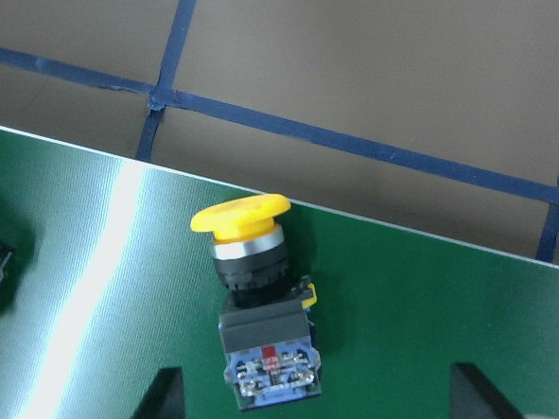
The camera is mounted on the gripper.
1. Order pixel (56, 325) and pixel (487, 124) by distance to the camera: which is closest?
Pixel (56, 325)
2. For this photo, is pixel (232, 343) or pixel (97, 356) closer to the camera?
Pixel (232, 343)
3. Am I right that pixel (15, 181) is closer to the camera than pixel (196, 120), or not? Write 1 for yes and 0 for no.
1
4. Estimate depth: pixel (19, 297).
About 20.0 cm
